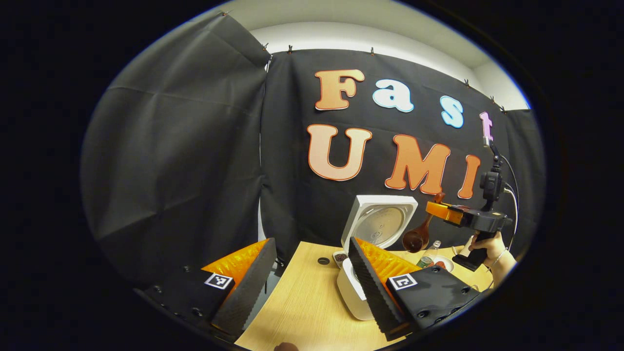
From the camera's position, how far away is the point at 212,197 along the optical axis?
560 mm

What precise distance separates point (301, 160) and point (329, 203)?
12.72 inches

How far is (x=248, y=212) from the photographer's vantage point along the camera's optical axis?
816mm

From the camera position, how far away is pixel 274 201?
0.959 m

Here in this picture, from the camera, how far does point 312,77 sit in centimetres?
75.9

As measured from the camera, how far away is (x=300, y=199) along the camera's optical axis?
958 mm

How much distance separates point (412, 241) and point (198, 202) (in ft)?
2.427

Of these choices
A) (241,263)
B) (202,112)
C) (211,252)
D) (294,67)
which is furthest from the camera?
(294,67)

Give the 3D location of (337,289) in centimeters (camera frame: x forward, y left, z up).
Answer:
(45.6, -9.7, -49.3)

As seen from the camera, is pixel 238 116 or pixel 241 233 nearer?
pixel 238 116

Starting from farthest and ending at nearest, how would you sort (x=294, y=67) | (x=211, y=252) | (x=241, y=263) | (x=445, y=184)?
(x=294, y=67), (x=445, y=184), (x=211, y=252), (x=241, y=263)

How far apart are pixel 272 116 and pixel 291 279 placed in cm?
95.8

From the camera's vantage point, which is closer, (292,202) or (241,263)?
(241,263)

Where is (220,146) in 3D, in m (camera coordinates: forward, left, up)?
(0.571, 0.394, 0.157)

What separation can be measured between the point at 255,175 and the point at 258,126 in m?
0.337

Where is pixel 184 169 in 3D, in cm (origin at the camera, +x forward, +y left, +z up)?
(40.6, 44.3, 3.5)

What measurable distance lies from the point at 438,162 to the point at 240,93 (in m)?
1.124

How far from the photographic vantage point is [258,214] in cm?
95.1

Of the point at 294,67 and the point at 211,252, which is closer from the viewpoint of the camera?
the point at 211,252

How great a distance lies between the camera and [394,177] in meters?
0.730

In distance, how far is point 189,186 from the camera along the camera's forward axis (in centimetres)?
43.6

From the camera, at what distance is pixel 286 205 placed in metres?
0.969

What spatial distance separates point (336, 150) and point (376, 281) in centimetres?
77.1
